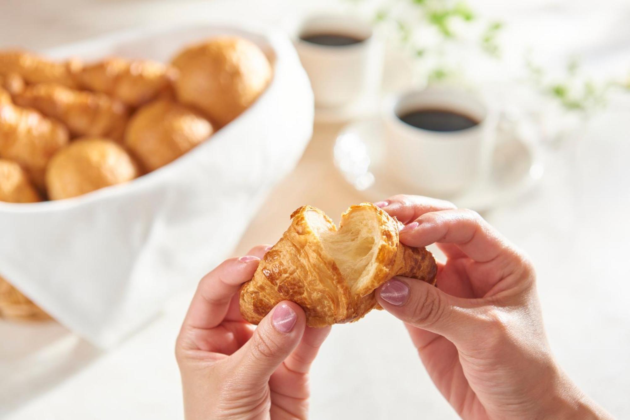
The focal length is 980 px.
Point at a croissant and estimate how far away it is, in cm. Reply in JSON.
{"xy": [332, 265], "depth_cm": 44.5}
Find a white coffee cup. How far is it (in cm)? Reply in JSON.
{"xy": [438, 147], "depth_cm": 69.9}
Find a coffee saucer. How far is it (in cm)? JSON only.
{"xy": [477, 197], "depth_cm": 73.2}
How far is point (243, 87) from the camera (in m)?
0.675
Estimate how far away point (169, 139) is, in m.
0.641
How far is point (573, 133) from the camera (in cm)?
83.1
